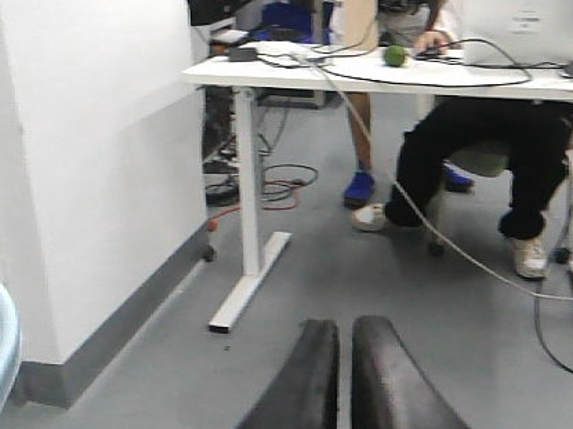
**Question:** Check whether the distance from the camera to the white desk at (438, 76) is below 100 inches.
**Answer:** yes

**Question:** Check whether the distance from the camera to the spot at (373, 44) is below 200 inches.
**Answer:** yes

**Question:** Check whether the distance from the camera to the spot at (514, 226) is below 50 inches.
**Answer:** no

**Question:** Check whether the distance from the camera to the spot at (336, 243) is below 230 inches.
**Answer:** yes

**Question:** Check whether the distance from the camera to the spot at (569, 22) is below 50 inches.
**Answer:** no

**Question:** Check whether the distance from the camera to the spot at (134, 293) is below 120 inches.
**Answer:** yes

